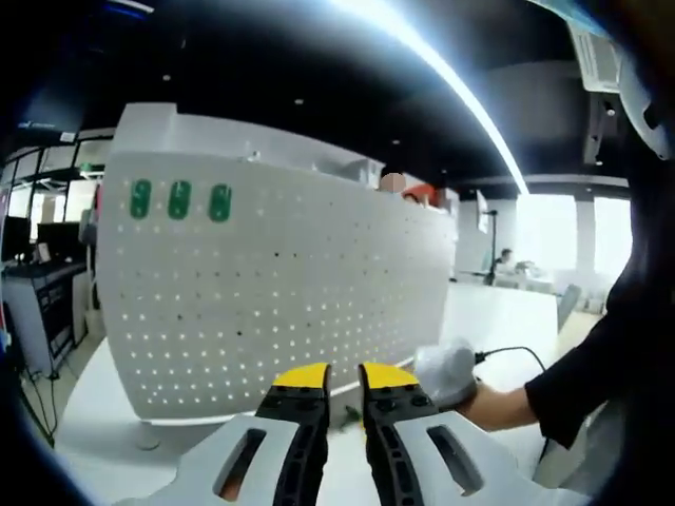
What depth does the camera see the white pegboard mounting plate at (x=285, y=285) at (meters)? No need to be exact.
0.29 m

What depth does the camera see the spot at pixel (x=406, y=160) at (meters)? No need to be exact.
3.52 m

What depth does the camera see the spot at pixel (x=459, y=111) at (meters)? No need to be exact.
2.18 m

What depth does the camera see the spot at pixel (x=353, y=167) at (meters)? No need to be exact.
2.95 m

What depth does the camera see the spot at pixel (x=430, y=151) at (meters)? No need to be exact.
3.20 m

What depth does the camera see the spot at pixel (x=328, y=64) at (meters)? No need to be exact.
1.61 m

